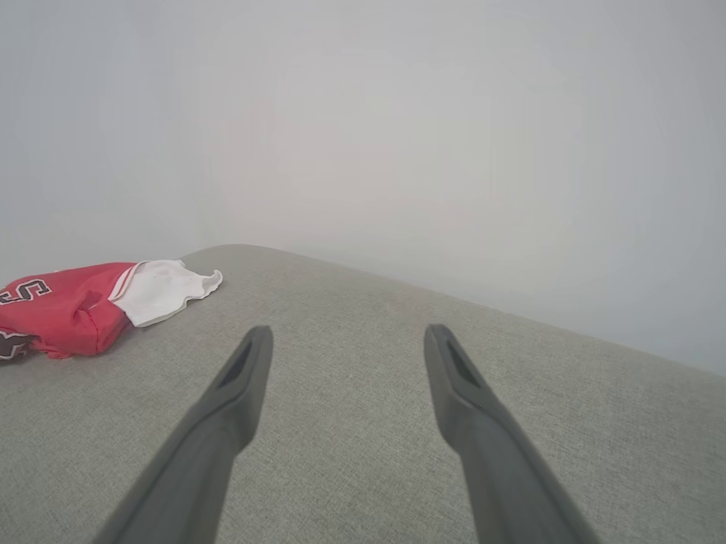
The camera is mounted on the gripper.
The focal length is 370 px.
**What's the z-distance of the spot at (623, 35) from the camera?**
Maybe 15.5 inches.

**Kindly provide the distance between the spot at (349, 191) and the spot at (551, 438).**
I'd say 19.3 inches.

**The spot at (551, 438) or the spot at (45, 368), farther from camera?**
The spot at (45, 368) is deeper.

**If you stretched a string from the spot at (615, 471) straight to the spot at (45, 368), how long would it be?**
About 19.5 inches, straight-line.

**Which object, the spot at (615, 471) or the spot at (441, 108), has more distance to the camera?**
The spot at (441, 108) is deeper.

